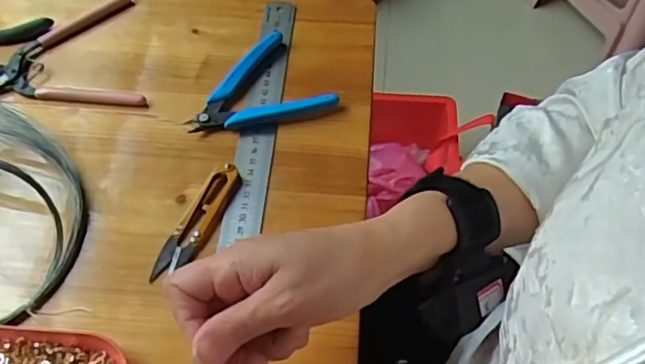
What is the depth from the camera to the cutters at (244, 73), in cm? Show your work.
Opposite edges: (184, 124), (282, 34)
Actual size across the view ≈ 10.9 cm
Size in the image = √((282 − 184)² + (124 − 34)²) = 133 px
Focal length ≈ 590 px
Distance = focal length × actual size ÷ size in the image = 590 × 10.9 ÷ 133 = 48.4 cm
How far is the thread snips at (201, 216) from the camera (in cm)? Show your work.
Opposite edges: (230, 163), (151, 283)
Actual size across the view ≈ 10.4 cm
Size in the image = √((230 − 151)² + (283 − 163)²) = 144 px
Distance = focal length × actual size ÷ size in the image = 590 × 10.4 ÷ 144 = 42.6 cm
